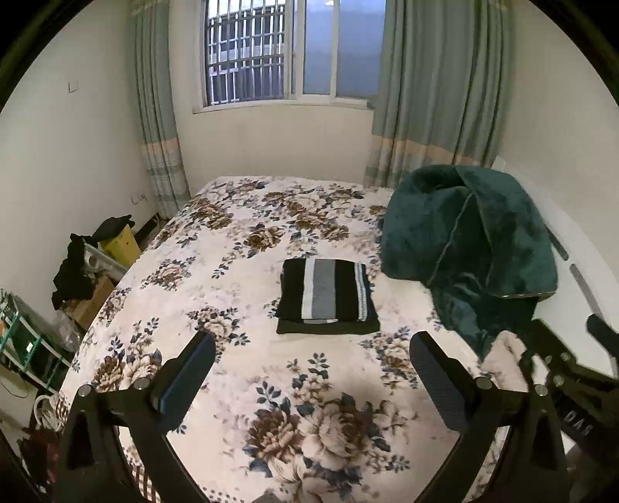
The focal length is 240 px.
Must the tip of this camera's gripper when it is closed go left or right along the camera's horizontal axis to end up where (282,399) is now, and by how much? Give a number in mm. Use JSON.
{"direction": "left", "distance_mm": 75}

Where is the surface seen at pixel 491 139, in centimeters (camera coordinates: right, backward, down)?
(118.6, -106.8, -82.0)

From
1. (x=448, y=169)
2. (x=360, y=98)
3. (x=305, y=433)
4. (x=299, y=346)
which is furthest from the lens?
(x=360, y=98)

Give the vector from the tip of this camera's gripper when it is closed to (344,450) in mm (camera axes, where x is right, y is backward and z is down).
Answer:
(80, -313, 417)

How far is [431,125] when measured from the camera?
1138 mm

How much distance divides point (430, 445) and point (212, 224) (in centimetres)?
121.7

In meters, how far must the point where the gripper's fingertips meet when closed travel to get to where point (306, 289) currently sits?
0.580

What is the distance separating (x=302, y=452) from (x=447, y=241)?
812mm

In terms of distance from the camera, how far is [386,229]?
89.0 centimetres

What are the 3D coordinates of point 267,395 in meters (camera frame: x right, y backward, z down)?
(-0.113, -0.543, 0.341)

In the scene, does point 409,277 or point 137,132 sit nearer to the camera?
point 409,277

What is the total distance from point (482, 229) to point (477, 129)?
0.878 metres

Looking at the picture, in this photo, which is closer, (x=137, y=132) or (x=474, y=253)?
(x=474, y=253)

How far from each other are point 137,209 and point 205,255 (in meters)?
1.383

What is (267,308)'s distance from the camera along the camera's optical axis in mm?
745

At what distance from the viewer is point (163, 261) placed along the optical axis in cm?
88.4

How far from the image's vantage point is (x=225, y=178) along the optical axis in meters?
1.436

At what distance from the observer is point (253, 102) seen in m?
1.351

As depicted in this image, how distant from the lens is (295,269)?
759mm

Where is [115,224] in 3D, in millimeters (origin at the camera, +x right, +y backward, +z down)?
(-1349, -1210, -268)

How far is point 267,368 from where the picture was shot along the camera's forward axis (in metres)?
0.601

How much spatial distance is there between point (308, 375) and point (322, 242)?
0.552 meters

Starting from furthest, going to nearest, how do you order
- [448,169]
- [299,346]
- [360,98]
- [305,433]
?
1. [360,98]
2. [448,169]
3. [299,346]
4. [305,433]

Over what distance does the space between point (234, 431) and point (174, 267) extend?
673mm

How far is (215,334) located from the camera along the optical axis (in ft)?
2.174

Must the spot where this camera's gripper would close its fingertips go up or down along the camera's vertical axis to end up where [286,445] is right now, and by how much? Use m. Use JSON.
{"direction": "down", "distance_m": 0.399}

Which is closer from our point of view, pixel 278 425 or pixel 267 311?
pixel 278 425
